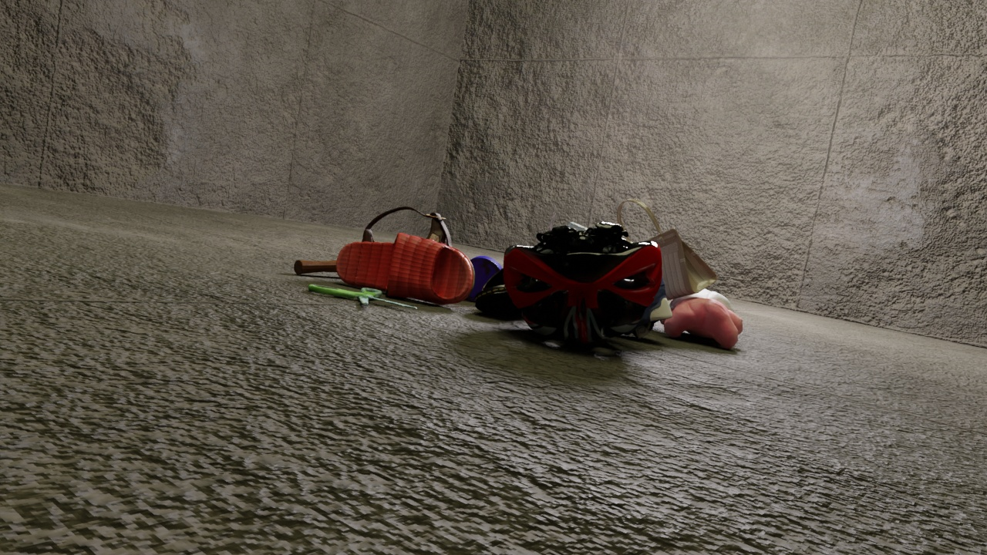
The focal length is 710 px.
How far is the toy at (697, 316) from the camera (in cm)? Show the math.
Edge pixels: (661, 321), (738, 338)
Physical size across the line of sight ≈ 14.1 cm
Size in pixels = √((738 − 661)² + (338 − 321)²) = 79 px
Depth = focal length × physical size / size in pixels = 710 × 14.1 / 79 = 126.7 cm
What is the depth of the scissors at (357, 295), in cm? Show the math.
Edge pixels: (308, 285), (416, 308)
Physical size across the line of sight ≈ 16.0 cm
Size in pixels = √((416 − 308)² + (308 − 285)²) = 110 px
Depth = focal length × physical size / size in pixels = 710 × 16.0 / 110 = 103.3 cm
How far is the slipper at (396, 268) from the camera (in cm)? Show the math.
Edge pixels: (339, 252), (473, 283)
Physical size across the line of sight ≈ 22.0 cm
Size in pixels = √((473 − 339)² + (283 − 252)²) = 138 px
Depth = focal length × physical size / size in pixels = 710 × 22.0 / 138 = 113.2 cm
